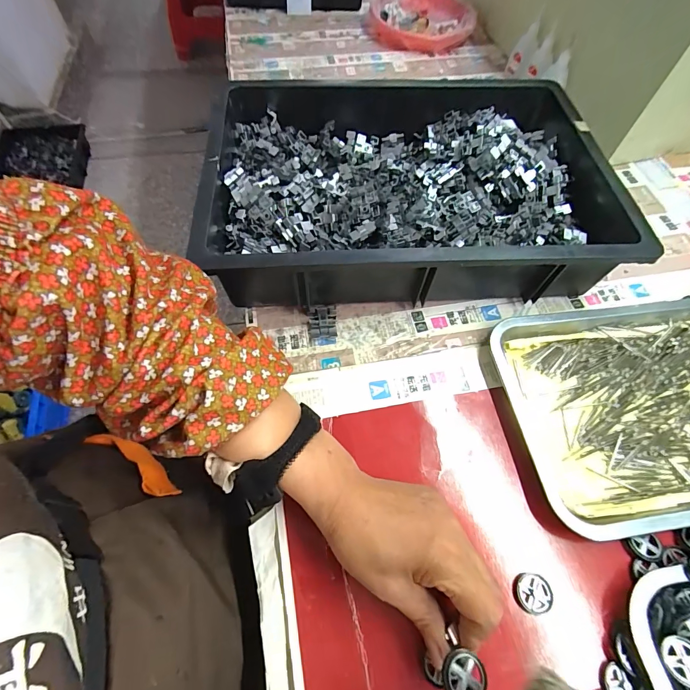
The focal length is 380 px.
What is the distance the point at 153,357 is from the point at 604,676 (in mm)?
380

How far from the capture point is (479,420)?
36.2cm

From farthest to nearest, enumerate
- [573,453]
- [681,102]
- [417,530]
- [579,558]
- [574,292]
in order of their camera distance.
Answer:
[681,102]
[574,292]
[573,453]
[579,558]
[417,530]

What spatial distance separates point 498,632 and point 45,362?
0.360m

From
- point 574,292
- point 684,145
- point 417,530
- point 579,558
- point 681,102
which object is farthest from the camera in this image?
point 684,145

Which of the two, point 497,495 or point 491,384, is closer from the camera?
point 497,495

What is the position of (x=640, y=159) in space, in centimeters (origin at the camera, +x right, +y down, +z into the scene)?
(45.1, -28.3, 57.5)

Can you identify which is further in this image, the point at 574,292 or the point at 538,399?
the point at 574,292

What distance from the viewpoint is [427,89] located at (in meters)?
0.511

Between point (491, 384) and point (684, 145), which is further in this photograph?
point (684, 145)

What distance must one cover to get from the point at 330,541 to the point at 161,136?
7.157 ft

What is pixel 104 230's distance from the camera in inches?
9.48

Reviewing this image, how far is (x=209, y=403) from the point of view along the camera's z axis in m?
0.221

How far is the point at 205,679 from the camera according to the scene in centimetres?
24.8

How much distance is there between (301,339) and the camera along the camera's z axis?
0.404 metres

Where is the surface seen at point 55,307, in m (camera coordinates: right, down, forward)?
(-0.150, -0.019, 0.195)

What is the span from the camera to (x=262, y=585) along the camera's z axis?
0.956 ft

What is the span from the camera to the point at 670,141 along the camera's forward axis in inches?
21.91

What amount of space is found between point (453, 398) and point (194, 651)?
285 millimetres

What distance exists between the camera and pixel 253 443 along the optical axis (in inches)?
9.77

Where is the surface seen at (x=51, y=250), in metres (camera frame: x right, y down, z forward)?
(-0.155, -0.050, 0.199)

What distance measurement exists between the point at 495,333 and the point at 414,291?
0.319ft

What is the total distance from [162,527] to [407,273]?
29.9 centimetres
